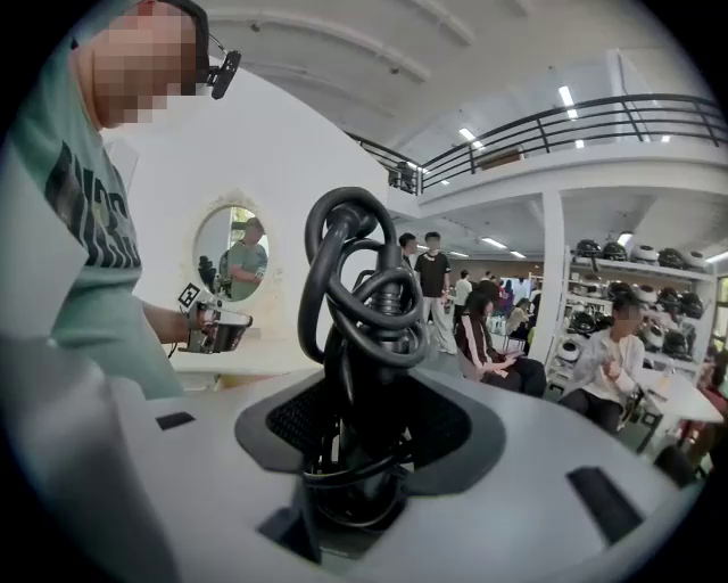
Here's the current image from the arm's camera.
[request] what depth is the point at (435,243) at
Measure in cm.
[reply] 234.3 cm.
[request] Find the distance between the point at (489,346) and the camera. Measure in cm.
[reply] Roughly 103.8 cm.
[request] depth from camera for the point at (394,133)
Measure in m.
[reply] It's about 3.857 m away.
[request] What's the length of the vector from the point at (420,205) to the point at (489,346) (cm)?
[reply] That's roughly 301.7 cm.
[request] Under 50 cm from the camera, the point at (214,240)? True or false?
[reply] False
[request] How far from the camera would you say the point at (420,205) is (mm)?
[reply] Approximately 3239 mm.
